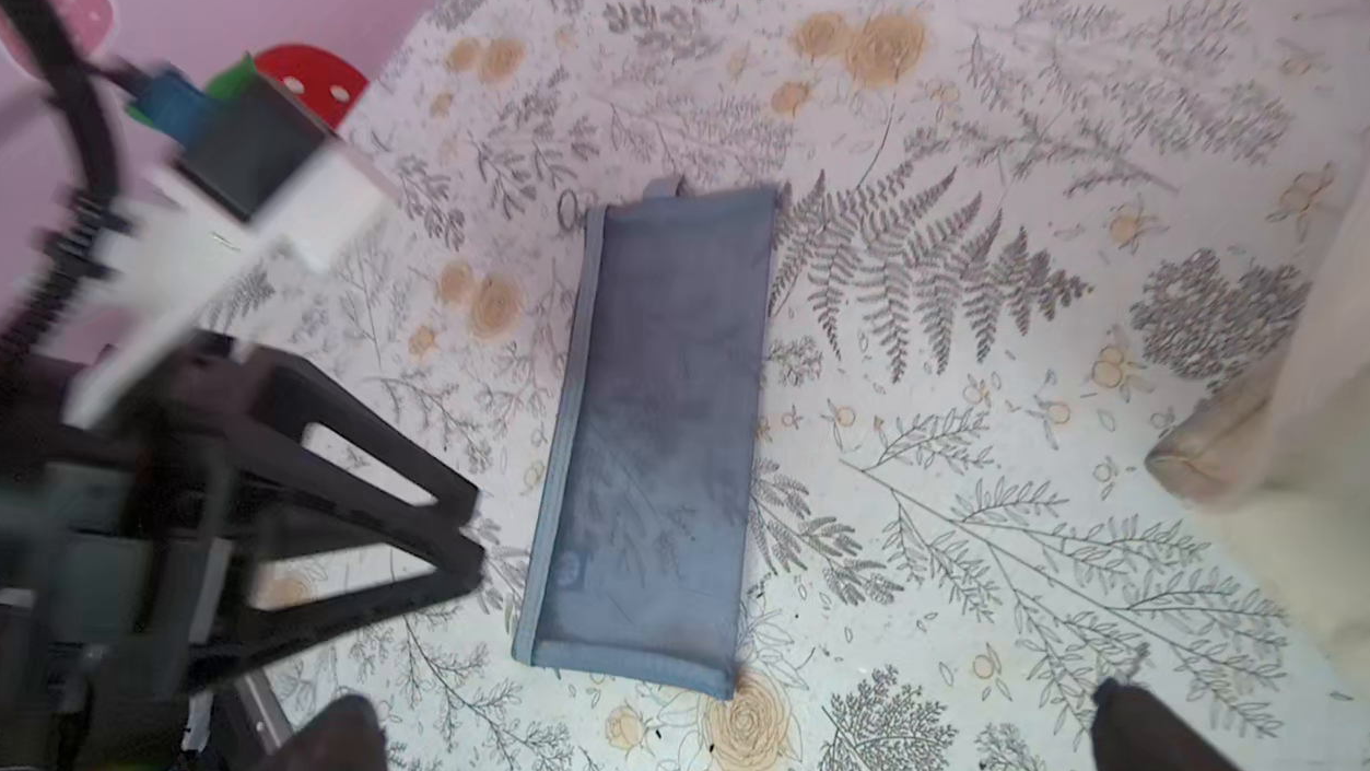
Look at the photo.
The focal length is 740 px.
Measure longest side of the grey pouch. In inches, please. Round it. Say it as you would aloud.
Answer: Nine inches
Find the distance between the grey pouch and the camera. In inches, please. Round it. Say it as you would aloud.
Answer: Fourteen inches
